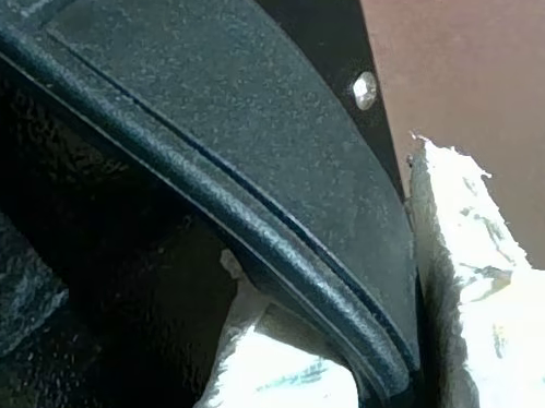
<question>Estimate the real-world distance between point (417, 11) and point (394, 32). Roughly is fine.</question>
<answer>0.02 metres</answer>
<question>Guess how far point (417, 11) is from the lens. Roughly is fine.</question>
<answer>0.40 metres</answer>
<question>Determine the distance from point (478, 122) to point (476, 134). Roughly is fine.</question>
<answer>0.01 metres</answer>
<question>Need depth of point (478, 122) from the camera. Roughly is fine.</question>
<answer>0.42 metres</answer>
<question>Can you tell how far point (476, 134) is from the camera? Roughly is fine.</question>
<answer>0.43 metres</answer>
